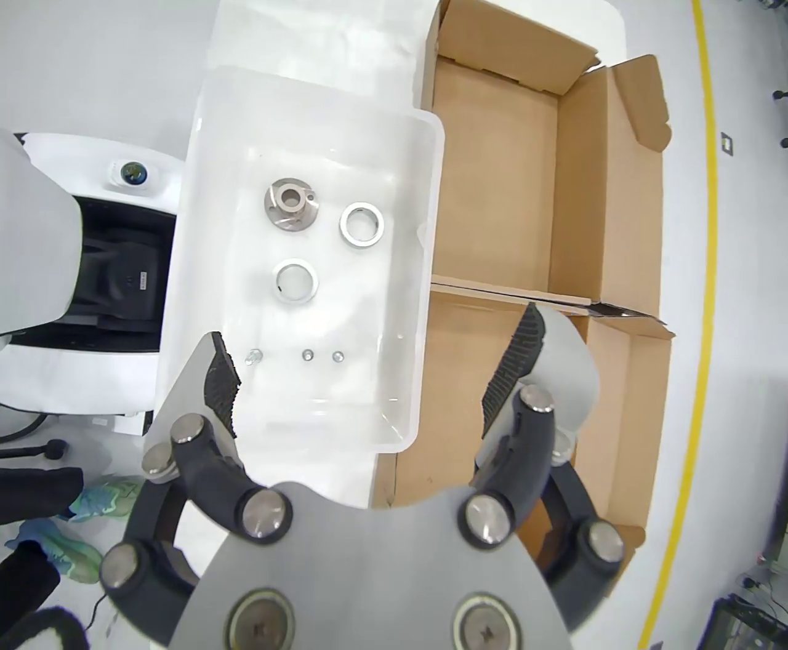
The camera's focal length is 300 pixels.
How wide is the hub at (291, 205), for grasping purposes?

I'd put it at 5.4 cm.

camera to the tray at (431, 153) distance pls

26.5 cm.

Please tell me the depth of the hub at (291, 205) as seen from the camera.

Looks like 31.0 cm.

